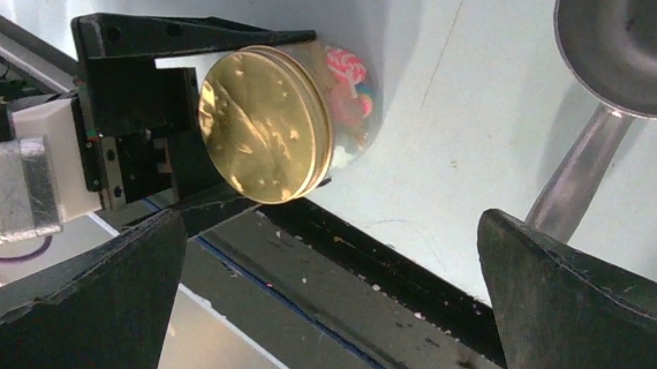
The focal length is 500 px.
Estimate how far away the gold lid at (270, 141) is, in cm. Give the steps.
Actual span ≈ 7.9 cm
Endpoints: (239, 52), (291, 199)
Apparent span = √((291 - 239)² + (199 - 52)²) = 156 px
Depth = focal length × actual span / apparent span = 500 × 7.9 / 156 = 25.3 cm
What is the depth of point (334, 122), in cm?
25.4
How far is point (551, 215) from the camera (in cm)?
20.5
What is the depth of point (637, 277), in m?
0.093
